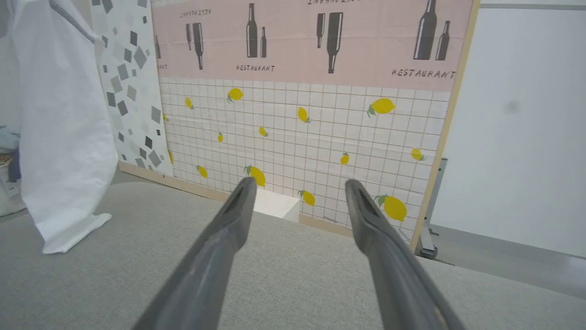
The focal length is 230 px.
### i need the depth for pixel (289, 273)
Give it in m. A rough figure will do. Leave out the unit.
0.30

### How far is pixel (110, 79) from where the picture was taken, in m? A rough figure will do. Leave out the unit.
1.25

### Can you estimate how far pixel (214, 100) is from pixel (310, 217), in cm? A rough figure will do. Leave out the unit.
68

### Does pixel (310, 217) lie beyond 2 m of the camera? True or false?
False.

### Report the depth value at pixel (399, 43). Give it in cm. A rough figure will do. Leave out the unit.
67

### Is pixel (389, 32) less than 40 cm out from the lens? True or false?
False.

